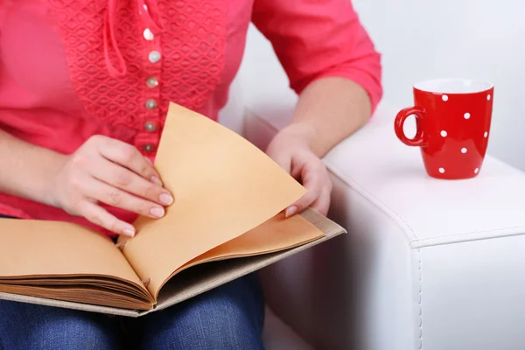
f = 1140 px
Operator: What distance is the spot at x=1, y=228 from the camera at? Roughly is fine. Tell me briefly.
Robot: Close to 4 ft.
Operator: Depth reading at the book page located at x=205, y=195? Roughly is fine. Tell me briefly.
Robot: 4 ft from the camera.
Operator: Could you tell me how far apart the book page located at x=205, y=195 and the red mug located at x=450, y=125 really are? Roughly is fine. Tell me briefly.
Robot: roughly 1 ft
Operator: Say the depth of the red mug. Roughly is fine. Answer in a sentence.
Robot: I'd estimate 4 ft.
